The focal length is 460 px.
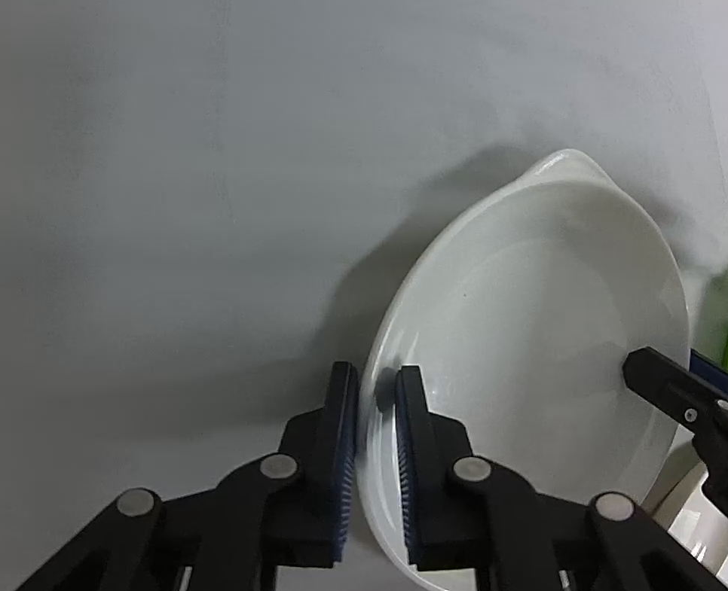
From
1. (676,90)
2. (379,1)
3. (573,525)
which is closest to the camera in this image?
(573,525)

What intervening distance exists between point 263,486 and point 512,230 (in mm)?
102

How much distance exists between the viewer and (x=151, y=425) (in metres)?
0.109

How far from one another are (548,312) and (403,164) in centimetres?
6.8

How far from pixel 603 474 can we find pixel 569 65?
16.2 centimetres

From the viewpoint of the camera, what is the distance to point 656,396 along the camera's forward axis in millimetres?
141

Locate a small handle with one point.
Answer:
(571,167)

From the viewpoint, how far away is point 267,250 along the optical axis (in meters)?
0.116

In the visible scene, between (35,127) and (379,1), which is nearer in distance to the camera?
(35,127)

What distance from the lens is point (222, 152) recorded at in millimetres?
110

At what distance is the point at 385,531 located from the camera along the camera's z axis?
0.410ft

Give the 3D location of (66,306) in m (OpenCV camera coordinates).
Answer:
(-0.075, 0.004, 0.099)

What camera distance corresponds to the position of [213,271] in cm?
11.2

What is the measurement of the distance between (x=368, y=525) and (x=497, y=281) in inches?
3.37

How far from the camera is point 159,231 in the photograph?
107 mm

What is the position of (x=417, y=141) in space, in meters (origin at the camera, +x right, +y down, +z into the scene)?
(0.016, -0.044, 0.129)

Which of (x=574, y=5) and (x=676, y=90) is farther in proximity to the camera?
(x=676, y=90)

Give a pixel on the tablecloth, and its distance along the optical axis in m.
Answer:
[147, 111], 0.102 m

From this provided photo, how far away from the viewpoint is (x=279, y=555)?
6.6 centimetres
